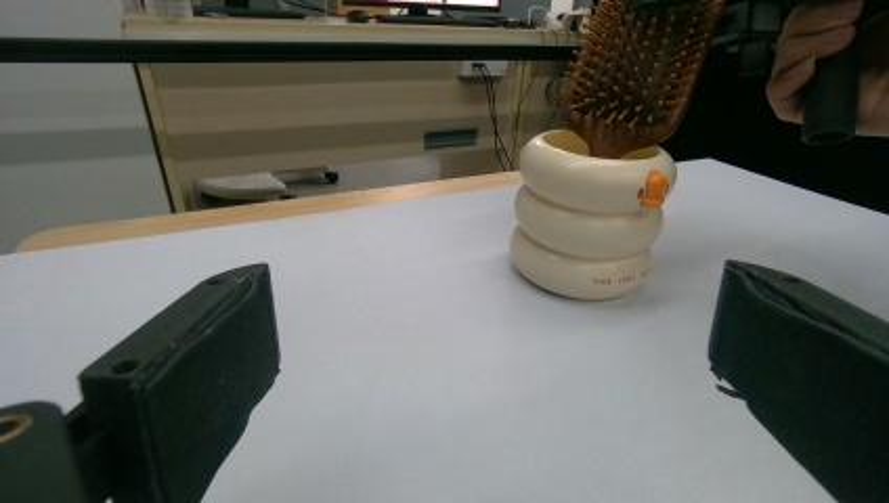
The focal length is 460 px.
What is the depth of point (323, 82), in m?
1.342
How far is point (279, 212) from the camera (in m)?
0.456
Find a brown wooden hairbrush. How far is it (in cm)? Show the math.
Location: (634, 72)
Endpoints: (579, 52), (690, 89)
Size in pixels = √((690 − 579)² + (89 − 52)²) = 117 px
Physical size ≈ 7.6 cm
Distance from the camera = focal length × physical size / size in pixels = 460 × 7.6 / 117 = 29.9 cm
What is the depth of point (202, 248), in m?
0.357
